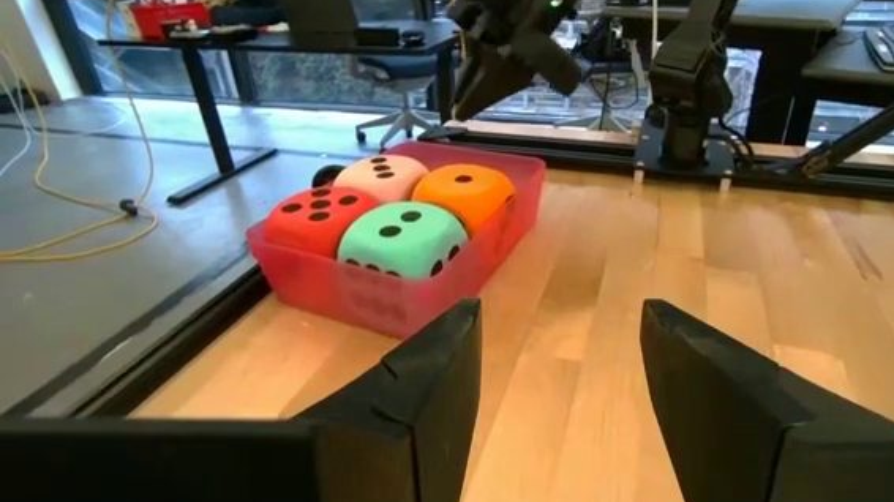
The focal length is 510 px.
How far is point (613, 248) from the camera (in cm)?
52.1
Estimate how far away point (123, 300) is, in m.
1.86
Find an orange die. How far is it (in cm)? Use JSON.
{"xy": [468, 188], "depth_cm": 47.0}
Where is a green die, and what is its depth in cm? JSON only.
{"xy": [405, 237], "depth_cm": 38.6}
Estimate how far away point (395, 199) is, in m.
0.47
